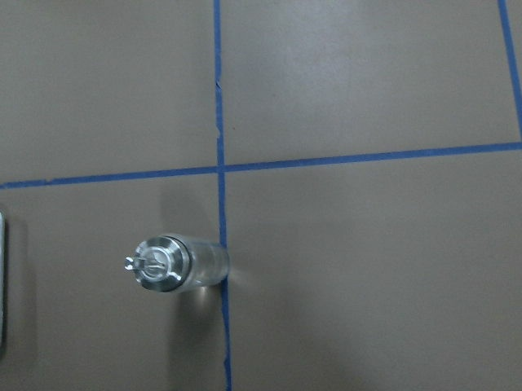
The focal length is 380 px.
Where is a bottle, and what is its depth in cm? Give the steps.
Position in the image: (169, 262)
Endpoints: (176, 234), (176, 291)
Size in the image = 291 - 234 = 57 px
Physical size ≈ 5.4 cm
Depth = focal length × physical size / size in the image = 380 × 5.4 / 57 = 36.0 cm
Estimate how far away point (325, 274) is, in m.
0.493
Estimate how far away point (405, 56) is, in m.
0.522
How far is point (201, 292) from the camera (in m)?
0.510
